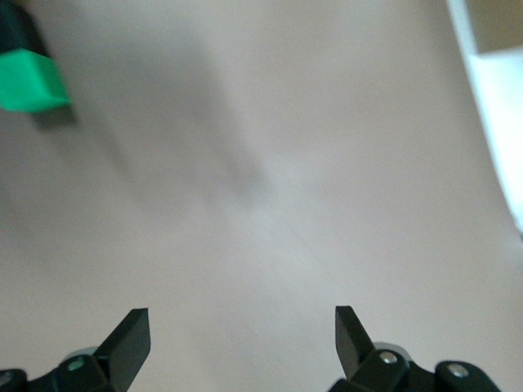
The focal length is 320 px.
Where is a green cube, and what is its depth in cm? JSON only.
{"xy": [31, 87], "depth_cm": 23.8}
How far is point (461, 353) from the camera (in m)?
0.393
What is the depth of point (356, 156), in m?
0.320
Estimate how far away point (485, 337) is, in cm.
39.2
